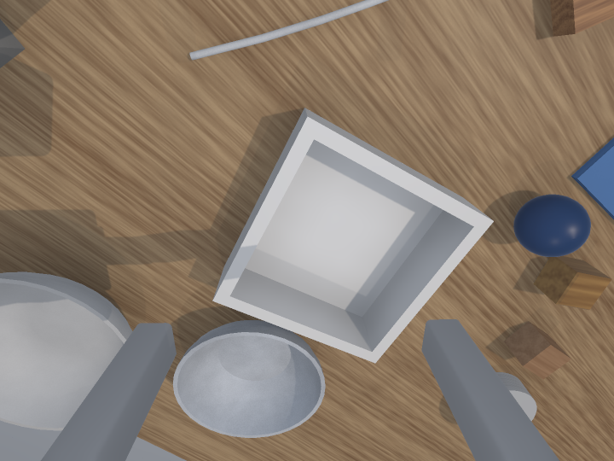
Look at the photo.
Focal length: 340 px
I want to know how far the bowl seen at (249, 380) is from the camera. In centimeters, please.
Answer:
In camera coordinates, the bowl seen at (249, 380) has a depth of 28.7 centimeters.
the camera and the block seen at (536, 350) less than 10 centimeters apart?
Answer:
no
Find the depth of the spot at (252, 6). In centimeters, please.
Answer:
The range from the camera to the spot at (252, 6) is 17.5 centimeters.
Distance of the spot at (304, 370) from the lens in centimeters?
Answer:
From where the picture was taken, the spot at (304, 370) is about 27.2 centimeters away.
